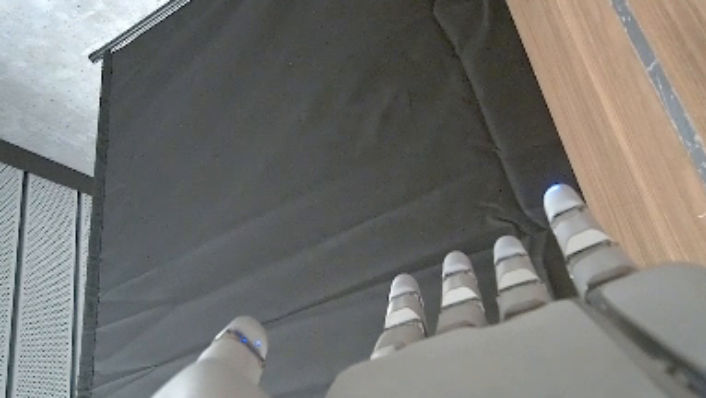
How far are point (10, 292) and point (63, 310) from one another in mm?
135

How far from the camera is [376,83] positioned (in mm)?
653

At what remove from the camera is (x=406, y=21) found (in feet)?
2.223

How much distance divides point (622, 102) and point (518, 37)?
280 millimetres

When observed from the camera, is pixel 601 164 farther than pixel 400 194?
No

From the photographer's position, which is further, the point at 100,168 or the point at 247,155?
the point at 100,168

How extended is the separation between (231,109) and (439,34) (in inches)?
15.18

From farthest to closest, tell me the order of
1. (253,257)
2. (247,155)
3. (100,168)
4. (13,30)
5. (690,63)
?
(13,30) > (100,168) > (247,155) > (253,257) > (690,63)

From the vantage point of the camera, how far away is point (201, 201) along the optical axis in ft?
2.324

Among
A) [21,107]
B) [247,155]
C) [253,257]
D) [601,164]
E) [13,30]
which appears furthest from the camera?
[21,107]

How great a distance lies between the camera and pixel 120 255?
0.738 metres

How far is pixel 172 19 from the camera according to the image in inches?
38.53

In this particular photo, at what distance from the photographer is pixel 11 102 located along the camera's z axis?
4.008 ft

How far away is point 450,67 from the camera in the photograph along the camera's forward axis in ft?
1.992

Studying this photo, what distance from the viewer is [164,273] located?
0.677 m

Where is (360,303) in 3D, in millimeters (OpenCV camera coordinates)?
(11, 125, 516)

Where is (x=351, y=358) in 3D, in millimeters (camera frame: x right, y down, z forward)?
(-1, 182, 492)

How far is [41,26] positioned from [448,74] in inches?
40.58

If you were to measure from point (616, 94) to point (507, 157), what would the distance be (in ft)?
0.594

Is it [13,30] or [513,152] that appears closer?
[513,152]

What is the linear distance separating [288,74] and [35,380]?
1.049 meters

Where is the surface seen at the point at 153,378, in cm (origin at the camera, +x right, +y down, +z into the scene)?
(-29.3, 24.6, 59.8)

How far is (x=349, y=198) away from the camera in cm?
58.9
